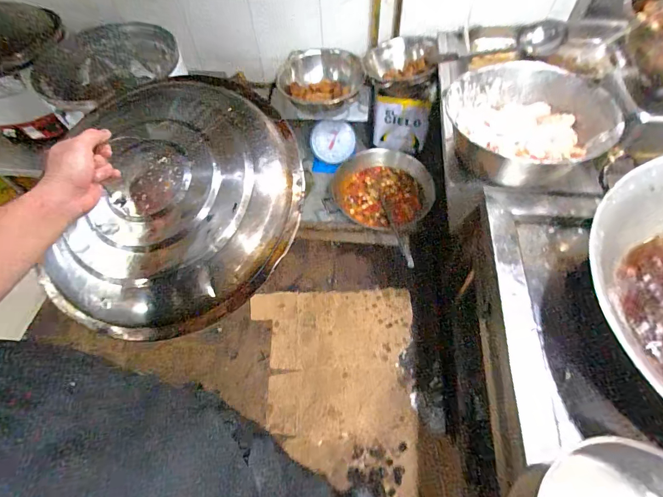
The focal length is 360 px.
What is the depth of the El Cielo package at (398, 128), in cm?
155.7
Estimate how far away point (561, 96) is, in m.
0.83
